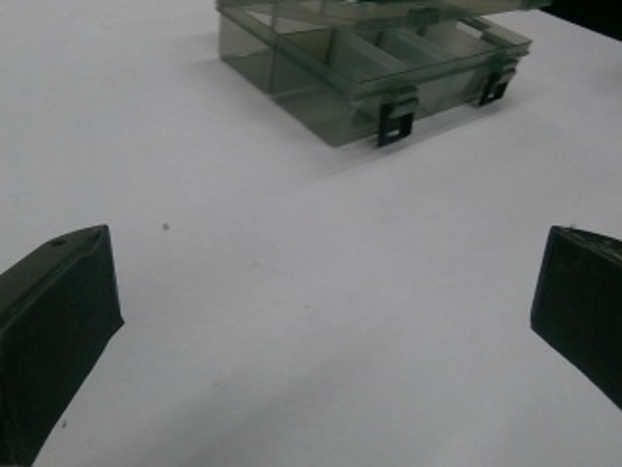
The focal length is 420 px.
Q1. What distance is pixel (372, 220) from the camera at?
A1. Approximately 21.4 centimeters

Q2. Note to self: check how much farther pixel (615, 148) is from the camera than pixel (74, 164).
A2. Approximately 12.6 centimeters

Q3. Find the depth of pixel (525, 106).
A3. Approximately 34.8 centimeters

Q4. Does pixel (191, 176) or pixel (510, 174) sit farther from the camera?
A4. Pixel (510, 174)

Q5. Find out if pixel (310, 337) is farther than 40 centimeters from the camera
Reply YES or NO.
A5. NO

